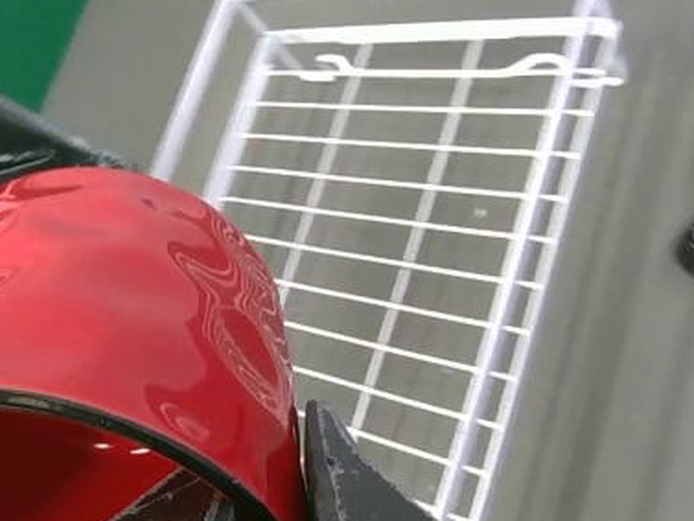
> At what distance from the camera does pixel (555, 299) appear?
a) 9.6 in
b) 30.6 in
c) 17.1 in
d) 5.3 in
c) 17.1 in
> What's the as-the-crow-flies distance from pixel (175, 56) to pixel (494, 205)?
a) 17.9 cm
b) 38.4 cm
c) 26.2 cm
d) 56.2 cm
b) 38.4 cm
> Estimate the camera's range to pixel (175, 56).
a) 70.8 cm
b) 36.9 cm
a) 70.8 cm
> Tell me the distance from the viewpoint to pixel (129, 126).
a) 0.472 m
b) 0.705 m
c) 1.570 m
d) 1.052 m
b) 0.705 m
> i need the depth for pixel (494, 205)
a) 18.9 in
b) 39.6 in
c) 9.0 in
a) 18.9 in
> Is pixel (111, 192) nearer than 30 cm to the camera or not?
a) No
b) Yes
b) Yes
